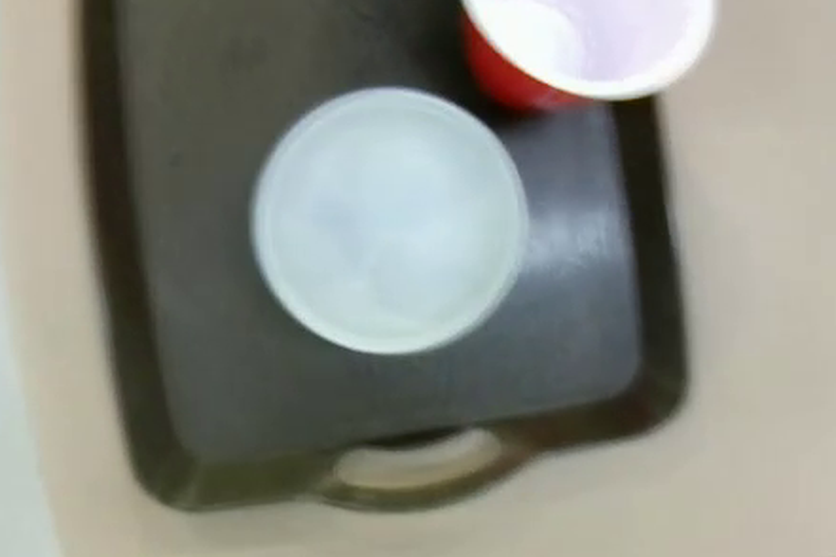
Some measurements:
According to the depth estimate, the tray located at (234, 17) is 321 mm from the camera.
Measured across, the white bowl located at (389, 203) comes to 123 mm.
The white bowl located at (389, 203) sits 326 mm from the camera.
